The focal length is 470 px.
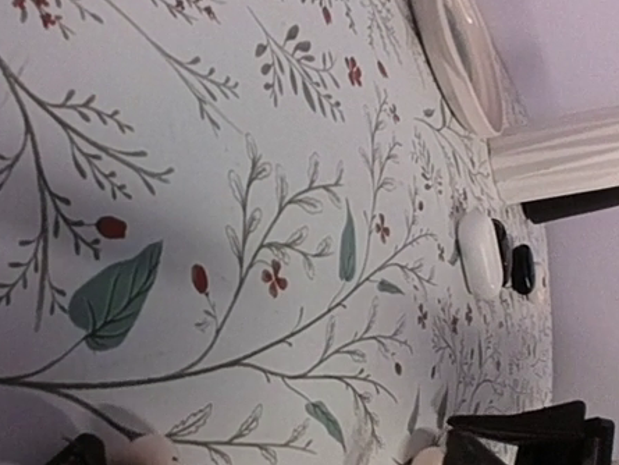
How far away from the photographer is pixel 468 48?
1.419ft

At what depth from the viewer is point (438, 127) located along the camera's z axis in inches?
12.97

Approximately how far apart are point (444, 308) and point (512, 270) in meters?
0.230

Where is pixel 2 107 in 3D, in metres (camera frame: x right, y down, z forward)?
(-0.067, -0.027, 0.086)

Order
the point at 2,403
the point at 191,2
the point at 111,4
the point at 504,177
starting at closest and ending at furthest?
the point at 2,403 < the point at 111,4 < the point at 191,2 < the point at 504,177

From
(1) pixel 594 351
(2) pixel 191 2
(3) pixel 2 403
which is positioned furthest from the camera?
(1) pixel 594 351

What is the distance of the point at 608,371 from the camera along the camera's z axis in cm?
71.8

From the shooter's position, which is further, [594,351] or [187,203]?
[594,351]

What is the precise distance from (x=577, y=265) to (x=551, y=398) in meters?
0.252

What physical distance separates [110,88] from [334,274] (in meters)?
0.111

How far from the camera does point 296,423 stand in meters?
0.155

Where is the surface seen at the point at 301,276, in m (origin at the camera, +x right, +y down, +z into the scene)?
(-0.003, 0.016, 0.169)

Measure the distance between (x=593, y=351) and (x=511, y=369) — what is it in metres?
0.440

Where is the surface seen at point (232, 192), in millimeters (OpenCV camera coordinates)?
(-24, -12, 145)

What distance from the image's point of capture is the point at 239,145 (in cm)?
15.1

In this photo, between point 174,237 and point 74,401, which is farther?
point 174,237

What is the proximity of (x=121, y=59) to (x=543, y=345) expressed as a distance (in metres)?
0.714

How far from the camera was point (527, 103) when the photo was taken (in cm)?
81.3

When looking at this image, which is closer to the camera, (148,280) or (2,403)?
(2,403)

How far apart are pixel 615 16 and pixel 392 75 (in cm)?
54.6

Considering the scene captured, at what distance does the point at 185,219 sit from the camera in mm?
128

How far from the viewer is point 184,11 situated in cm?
13.6

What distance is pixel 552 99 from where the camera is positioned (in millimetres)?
791
